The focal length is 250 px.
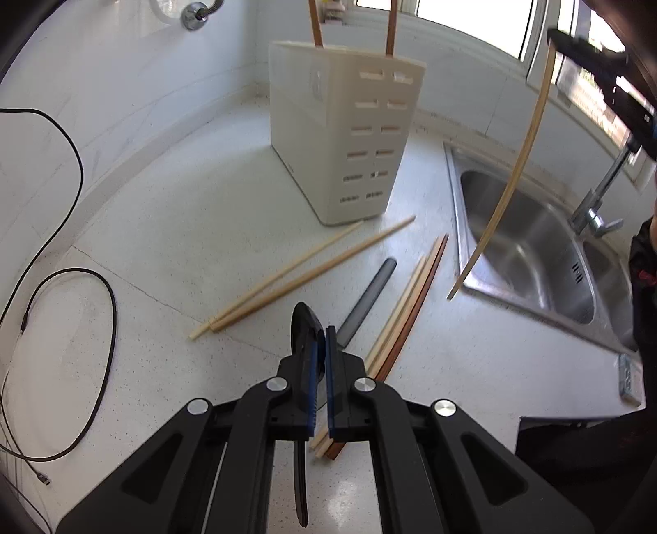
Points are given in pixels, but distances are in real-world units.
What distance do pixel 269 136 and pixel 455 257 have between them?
1.101 ft

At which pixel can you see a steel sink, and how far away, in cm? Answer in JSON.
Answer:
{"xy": [529, 255], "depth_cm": 46.2}

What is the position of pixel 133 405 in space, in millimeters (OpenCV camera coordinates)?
(-149, 101, 134)

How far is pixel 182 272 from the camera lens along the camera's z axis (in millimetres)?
207

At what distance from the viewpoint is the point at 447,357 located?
18.4 cm

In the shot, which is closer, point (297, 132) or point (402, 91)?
point (402, 91)

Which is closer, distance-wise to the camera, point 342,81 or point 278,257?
point 342,81

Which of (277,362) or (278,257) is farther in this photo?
(278,257)

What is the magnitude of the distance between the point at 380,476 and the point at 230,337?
159mm

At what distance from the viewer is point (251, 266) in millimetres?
218

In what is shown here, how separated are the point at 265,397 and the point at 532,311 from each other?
286mm

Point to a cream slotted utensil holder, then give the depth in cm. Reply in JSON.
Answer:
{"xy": [349, 139], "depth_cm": 17.3}

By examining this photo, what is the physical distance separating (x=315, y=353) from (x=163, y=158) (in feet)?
1.36

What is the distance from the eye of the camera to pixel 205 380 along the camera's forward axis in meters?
0.16

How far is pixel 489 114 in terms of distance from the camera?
1.293 ft

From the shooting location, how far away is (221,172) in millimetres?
300

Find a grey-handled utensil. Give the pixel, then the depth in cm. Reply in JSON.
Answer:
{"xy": [367, 296], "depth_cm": 20.6}

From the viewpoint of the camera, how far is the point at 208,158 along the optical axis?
32.1 cm

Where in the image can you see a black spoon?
(302, 324)

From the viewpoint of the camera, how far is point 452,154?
1.341 ft

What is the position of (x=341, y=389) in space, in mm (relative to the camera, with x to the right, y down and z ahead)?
(6, 38, 79)
